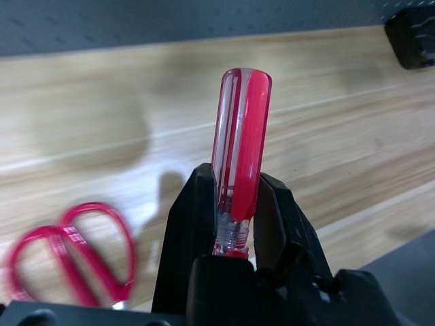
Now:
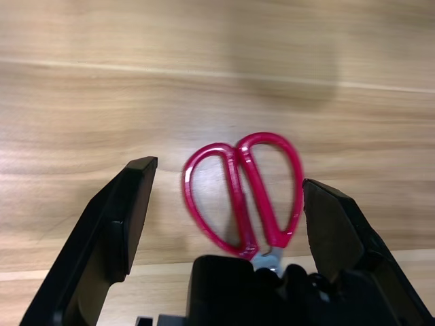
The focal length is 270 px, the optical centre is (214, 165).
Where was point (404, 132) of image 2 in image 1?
hidden
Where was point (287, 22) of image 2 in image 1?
[89, 97]
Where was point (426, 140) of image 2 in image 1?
hidden
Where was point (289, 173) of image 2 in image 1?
[118, 231]
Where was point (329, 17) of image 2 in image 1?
[128, 82]
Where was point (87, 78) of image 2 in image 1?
out of view
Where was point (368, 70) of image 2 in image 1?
[175, 118]
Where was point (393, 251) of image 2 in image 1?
hidden
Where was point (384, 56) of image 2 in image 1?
[186, 102]
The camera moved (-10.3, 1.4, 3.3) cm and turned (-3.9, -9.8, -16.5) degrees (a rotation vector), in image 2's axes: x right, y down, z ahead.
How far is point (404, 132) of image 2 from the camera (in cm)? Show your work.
Same point in image 1: hidden, so can't triangulate
Depth ≈ 21.4 cm
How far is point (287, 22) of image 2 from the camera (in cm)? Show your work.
Same point in image 1: (89, 97)
Lens distortion: small
Corrected for the turn = (89, 97) rotated by (3.9, 9.8, 16.5) degrees = (164, 56)
Disparity in x = 164 - 287 = -123 px
Pixels from centre = 164 - 214 = -50 px
Depth = (focal length · move right - pixels from centre · move ahead) / disparity = (270 · (-10.3) - (-50) · 3.3) / (-123) = (-2781 - (-165)) / (-123) = -2616 / (-123) = 21.3 cm
